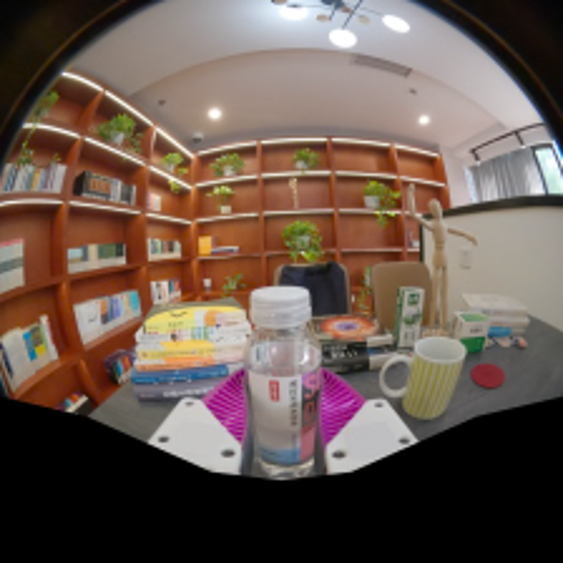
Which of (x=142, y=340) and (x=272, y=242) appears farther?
(x=272, y=242)

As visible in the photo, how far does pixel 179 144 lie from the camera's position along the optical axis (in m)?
1.934

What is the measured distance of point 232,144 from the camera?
220.3cm

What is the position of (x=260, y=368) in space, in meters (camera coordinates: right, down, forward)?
(-0.013, 0.051, 0.119)

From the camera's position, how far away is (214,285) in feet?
8.875

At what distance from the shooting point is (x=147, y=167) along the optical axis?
146.6cm

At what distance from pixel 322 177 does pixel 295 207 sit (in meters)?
0.495

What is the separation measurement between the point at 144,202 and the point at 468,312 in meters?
2.116

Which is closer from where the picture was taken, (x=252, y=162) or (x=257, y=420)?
(x=257, y=420)

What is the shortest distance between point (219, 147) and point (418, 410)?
2.849m

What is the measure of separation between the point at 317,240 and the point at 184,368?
2052 mm

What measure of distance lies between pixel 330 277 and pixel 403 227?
173.2 centimetres

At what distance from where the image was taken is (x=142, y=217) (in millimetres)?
1540

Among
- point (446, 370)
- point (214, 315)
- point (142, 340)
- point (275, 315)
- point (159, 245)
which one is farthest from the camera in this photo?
point (159, 245)

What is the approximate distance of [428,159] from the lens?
217.2 centimetres

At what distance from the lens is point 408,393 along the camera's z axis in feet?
0.753

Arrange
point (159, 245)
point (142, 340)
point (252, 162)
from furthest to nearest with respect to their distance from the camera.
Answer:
point (252, 162), point (159, 245), point (142, 340)

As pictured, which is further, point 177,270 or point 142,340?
point 177,270

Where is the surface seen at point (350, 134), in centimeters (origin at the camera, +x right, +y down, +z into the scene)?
(83.2, -179.1, 216.1)

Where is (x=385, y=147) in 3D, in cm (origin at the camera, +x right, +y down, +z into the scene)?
(126.5, -163.8, 210.4)

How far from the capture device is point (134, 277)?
5.406 ft

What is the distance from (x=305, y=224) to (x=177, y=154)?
1613mm

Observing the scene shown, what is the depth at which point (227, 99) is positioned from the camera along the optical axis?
4.977 feet
